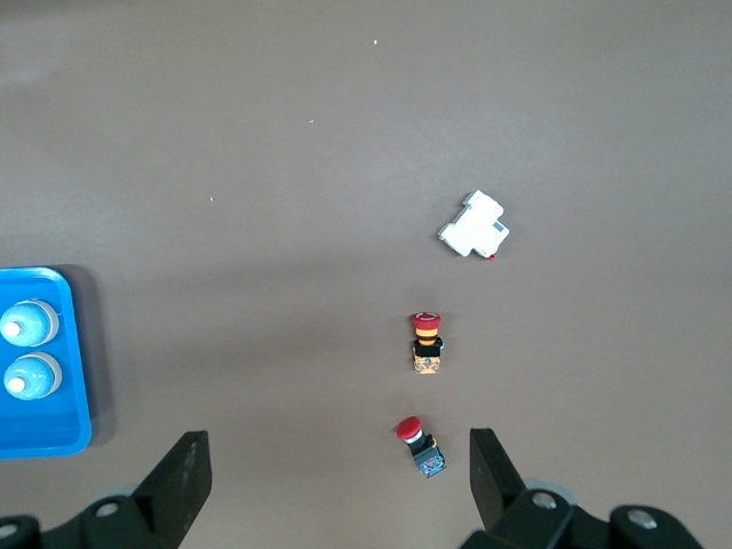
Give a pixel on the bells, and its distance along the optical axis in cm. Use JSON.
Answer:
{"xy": [25, 325], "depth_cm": 56.8}

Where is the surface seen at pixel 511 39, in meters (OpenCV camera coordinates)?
(0.182, -0.301, 0.557)

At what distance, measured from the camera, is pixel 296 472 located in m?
0.642

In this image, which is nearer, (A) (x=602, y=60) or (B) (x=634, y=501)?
(A) (x=602, y=60)

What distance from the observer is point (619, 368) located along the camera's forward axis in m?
0.616

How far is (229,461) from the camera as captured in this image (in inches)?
25.23

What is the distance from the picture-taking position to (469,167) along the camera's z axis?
580mm

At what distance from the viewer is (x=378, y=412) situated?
24.71 inches

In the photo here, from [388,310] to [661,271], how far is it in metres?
0.375

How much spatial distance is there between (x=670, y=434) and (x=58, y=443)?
34.29 inches

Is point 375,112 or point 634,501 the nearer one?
point 375,112

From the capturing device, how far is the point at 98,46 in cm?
56.2

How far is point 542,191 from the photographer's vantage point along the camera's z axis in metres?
0.583

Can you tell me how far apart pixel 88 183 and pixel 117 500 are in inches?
23.54

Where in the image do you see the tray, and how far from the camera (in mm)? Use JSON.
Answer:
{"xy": [76, 424], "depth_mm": 629}

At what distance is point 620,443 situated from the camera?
2.071 ft

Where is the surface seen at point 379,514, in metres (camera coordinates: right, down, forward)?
(0.015, 0.352, 0.651)

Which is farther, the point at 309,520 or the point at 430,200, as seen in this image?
the point at 309,520

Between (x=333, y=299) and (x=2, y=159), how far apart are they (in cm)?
47.5
